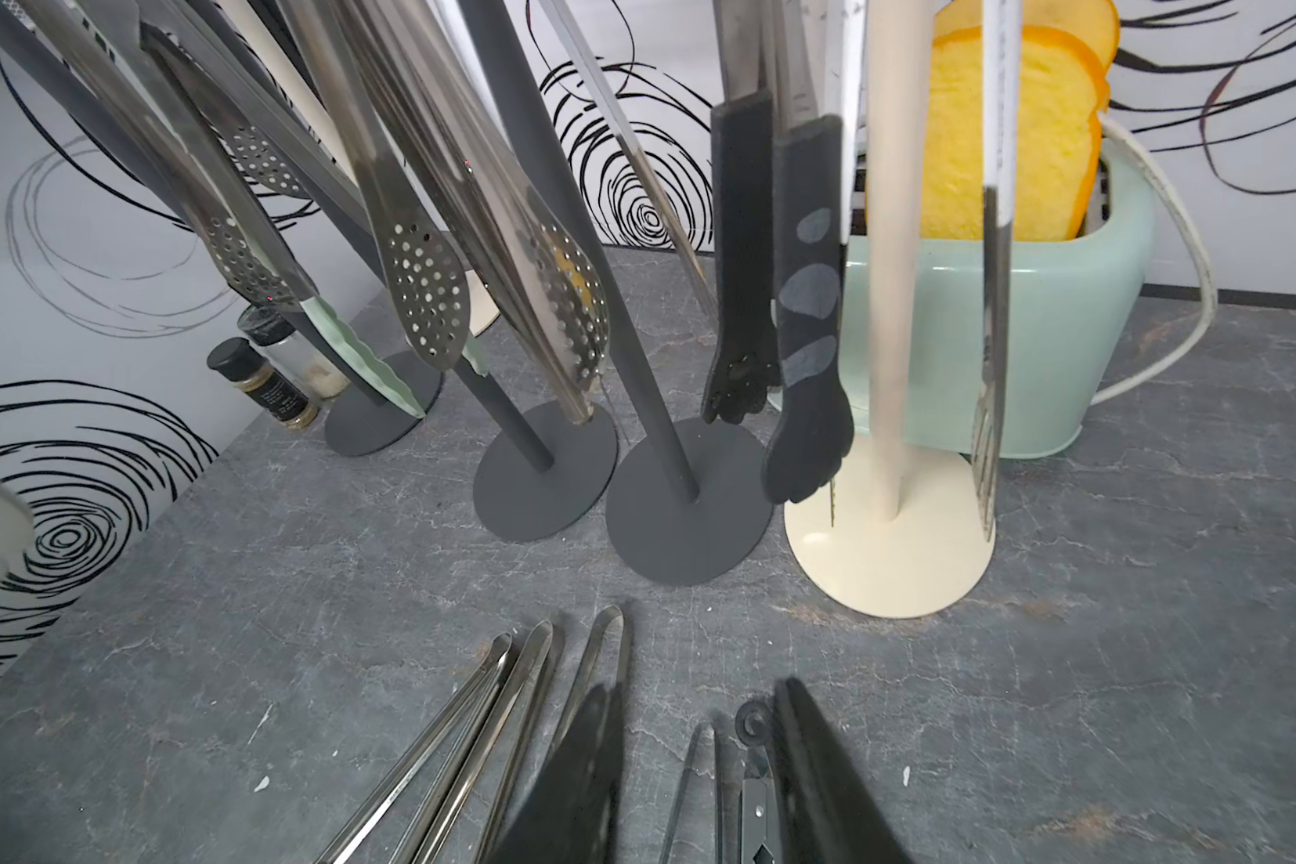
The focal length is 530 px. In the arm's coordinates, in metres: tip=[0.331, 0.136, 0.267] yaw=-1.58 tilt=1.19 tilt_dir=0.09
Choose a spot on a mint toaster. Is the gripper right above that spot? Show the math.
Mint toaster: pixel (1058, 329)
Spot straight below the gripper: (813, 836)
Offset right in the picture: about 0.166 m
Offset up in the picture: about 0.189 m
Picture right, in the arm's axes = (cos(yaw), sin(yaw)) = (cos(-1.58), sin(-1.58)) = (-0.009, -1.000)
Picture up, in the arm's axes = (-sin(yaw), cos(yaw)) = (1.000, -0.009)
Move = offset right * picture right + offset up * picture up = 0.166 * (-0.009, -1.000) + 0.189 * (1.000, -0.009) = (0.188, -0.168) m
Target = tip + move = (0.331, 0.136) + (0.188, -0.168) = (0.519, -0.032) m
Distance to move = sqrt(0.188^2 + (-0.168)^2) = 0.252 m
Lined up (within 0.02 m)? 0.252 >= 0.02, so no
